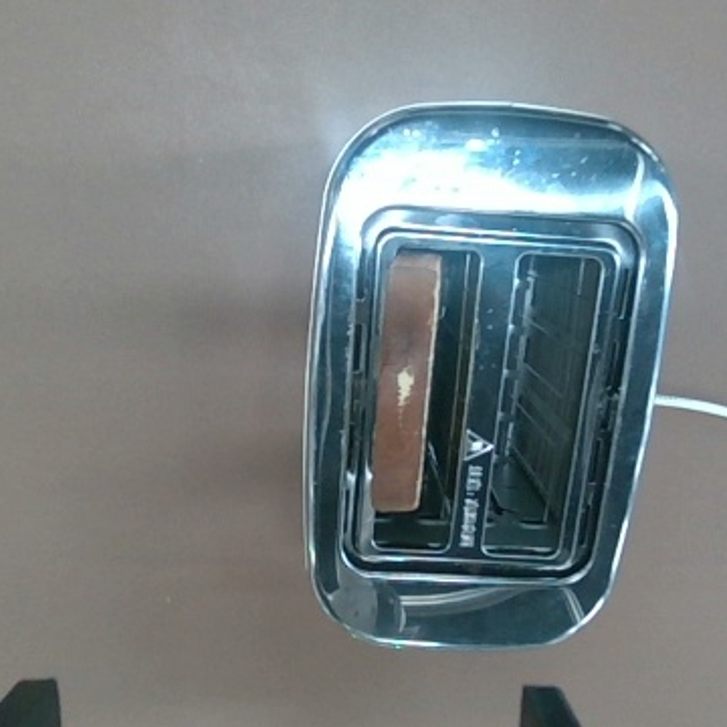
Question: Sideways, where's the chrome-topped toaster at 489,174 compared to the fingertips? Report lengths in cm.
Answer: 6.9 cm right.

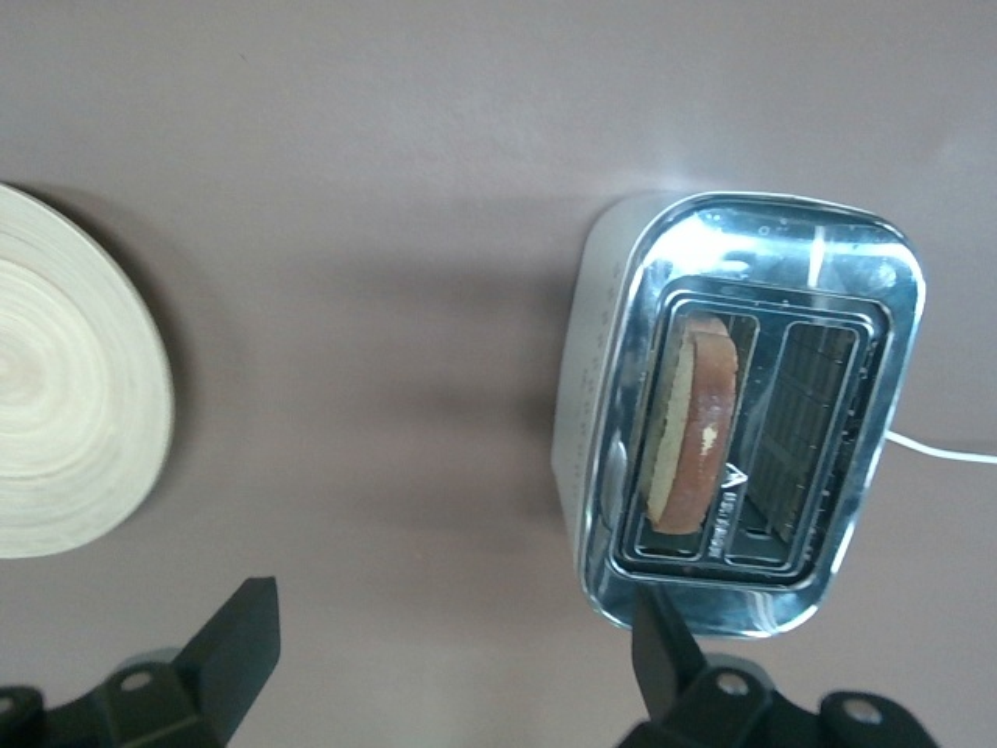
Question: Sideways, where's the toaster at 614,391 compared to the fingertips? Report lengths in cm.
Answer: 7.0 cm right.

